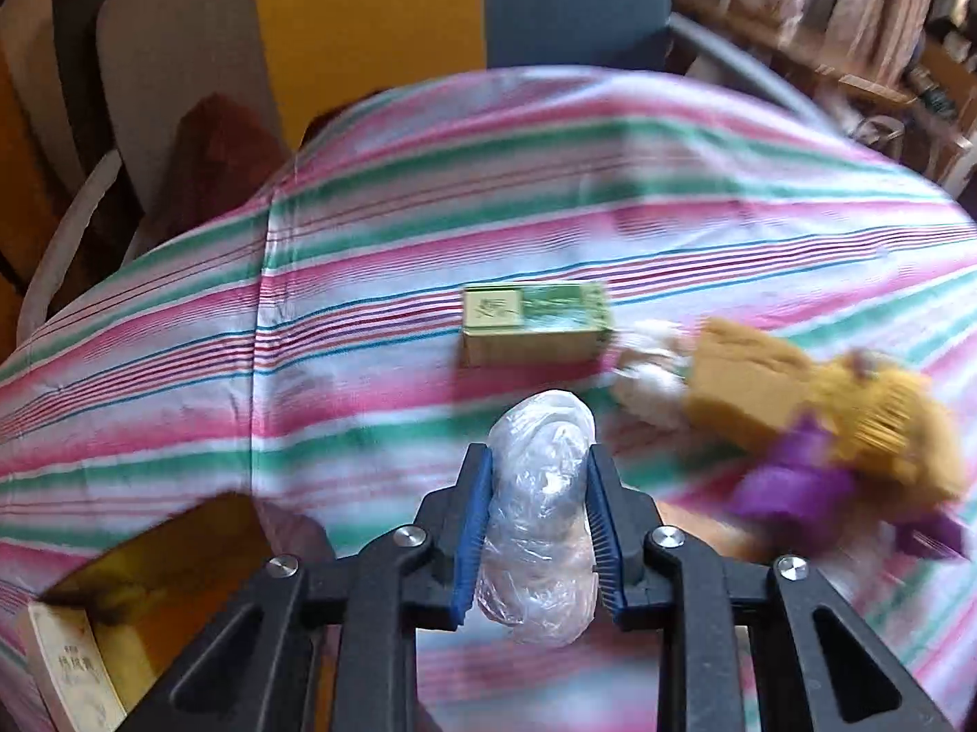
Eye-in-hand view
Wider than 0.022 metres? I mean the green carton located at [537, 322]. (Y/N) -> Y
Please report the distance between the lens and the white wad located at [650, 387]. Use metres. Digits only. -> 0.187
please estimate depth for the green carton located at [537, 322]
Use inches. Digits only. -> 7.6
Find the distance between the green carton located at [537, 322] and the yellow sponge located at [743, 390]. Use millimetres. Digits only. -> 101
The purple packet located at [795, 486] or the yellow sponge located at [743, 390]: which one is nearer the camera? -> purple packet
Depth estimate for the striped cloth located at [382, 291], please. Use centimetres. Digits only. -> 23.2
